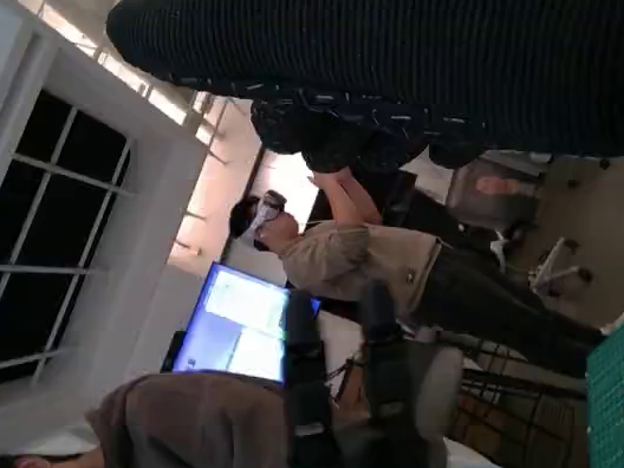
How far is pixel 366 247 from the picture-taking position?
3.911ft

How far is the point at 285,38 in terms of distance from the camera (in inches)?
3.11

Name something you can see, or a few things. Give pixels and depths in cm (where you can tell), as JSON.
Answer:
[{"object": "lit screen", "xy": [241, 325]}, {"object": "glove", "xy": [448, 40], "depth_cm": 7.0}, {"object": "person", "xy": [401, 271], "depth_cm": 114.3}]

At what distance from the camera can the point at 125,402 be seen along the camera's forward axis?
66.3 centimetres

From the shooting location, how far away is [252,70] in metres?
0.09

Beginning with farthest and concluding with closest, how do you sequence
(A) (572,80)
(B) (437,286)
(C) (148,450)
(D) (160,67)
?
(B) (437,286) → (C) (148,450) → (D) (160,67) → (A) (572,80)

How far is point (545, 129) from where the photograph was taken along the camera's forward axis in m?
0.07

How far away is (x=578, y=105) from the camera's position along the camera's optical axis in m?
0.06

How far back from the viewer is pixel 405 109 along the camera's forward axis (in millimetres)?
79

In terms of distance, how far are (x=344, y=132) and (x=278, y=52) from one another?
0.04 m

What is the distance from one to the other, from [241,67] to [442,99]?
36 millimetres

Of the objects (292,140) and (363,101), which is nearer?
(363,101)

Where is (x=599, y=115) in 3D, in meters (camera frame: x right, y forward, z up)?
(0.040, 0.064, 0.016)

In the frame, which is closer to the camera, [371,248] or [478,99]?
[478,99]

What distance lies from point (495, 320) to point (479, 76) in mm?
1162

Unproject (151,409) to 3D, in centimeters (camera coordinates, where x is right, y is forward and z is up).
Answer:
(-21.1, 64.3, -23.1)

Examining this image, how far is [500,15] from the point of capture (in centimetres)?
6.5
